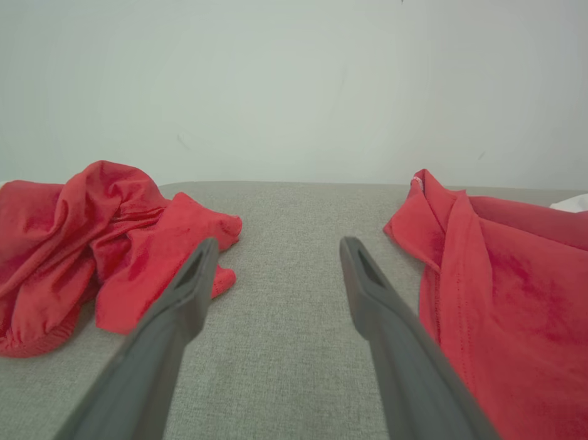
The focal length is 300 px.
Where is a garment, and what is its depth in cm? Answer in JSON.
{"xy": [69, 243], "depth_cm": 22.0}
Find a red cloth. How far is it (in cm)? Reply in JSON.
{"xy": [548, 288], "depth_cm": 21.5}
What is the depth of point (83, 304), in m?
0.25
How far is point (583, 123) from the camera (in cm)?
50.8
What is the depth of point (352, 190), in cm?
41.1
